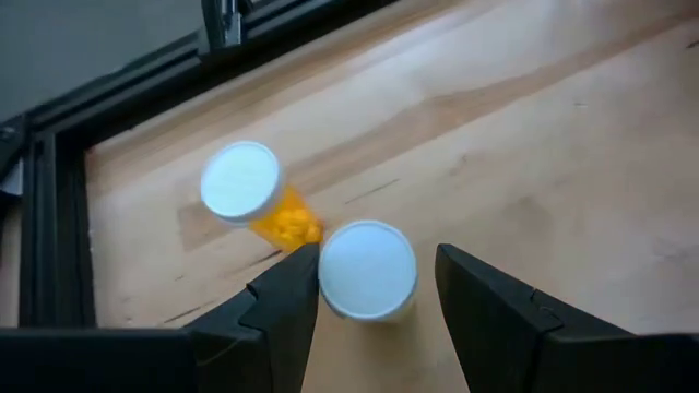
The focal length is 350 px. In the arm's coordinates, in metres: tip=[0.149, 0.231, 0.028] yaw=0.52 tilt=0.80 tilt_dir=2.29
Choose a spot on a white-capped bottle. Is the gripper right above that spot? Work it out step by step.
White-capped bottle: at (367, 270)
Going straight down, the gripper lands at: (384, 260)
Error right in the image ≈ -0.003 m
Error up in the image ≈ -0.005 m
Image right, in the arm's axes = (cos(yaw), sin(yaw)) = (cos(0.52), sin(0.52)) = (0.868, 0.497)
Image up, in the arm's axes = (-sin(yaw), cos(yaw)) = (-0.497, 0.868)
Move = error right × image right + error up × image up = -0.003 × (0.868, 0.497) + (-0.005) × (-0.497, 0.868) = (0.000, -0.006) m
Goal = tip + move = (0.149, 0.231) + (0.000, -0.006) = (0.149, 0.225) m
Distance to move = √(0.000² + (-0.006)²) = 0.006 m
Lined up (within 0.02 m)? 0.006 < 0.02, so yes
